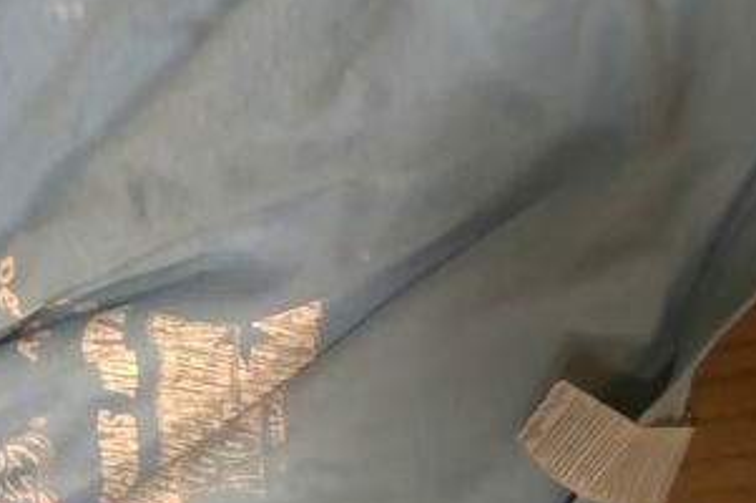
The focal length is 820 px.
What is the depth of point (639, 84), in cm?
19.8
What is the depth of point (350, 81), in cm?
21.4
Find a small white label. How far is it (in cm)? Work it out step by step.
Position in the image: (609, 446)
Edges: (525, 422), (675, 474)
Span in pixels = sqrt((675 - 525)^2 + (474 - 422)^2) = 159 px
Real span: about 4.2 cm
Distance from the camera = focal length * real span / span in pixels = 820 * 4.2 / 159 = 21.7 cm
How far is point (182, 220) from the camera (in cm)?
23.4
